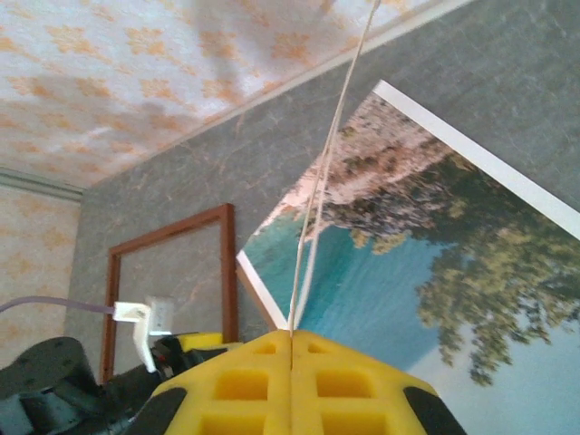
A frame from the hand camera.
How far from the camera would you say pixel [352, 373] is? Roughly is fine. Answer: 0.07 meters.
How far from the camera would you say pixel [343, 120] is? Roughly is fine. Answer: 0.44 meters.
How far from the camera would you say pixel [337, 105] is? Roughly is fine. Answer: 0.45 meters.
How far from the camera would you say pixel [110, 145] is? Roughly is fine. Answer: 0.70 meters.
